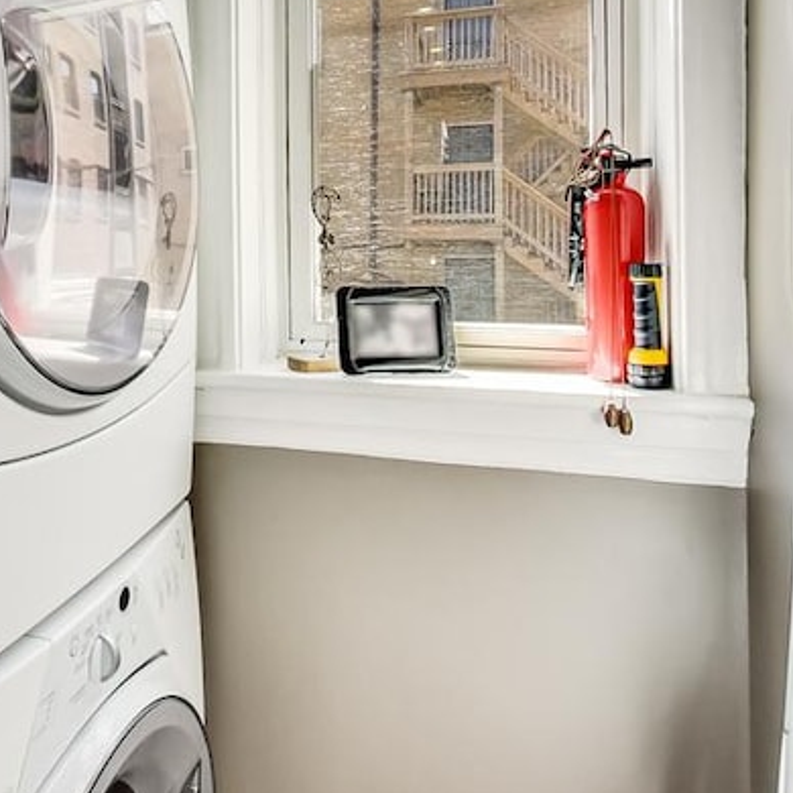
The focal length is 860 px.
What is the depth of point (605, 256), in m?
1.21
